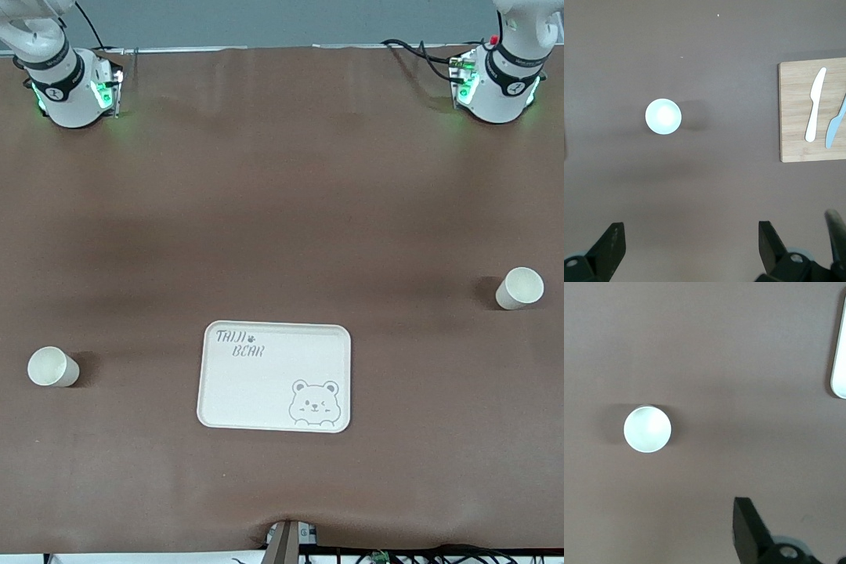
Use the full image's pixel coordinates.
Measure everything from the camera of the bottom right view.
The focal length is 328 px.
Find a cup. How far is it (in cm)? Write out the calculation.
Pixel: (647, 428)
Endpoints: (631, 446), (664, 412)
Span in the image = √((664 − 631)² + (446 − 412)²) = 47 px
Physical span ≈ 7.8 cm
Depth = focal length × physical span ÷ span in the image = 328 × 7.8 ÷ 47 = 54.4 cm
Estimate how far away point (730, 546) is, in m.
0.663
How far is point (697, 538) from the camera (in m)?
0.656
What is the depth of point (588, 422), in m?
0.610
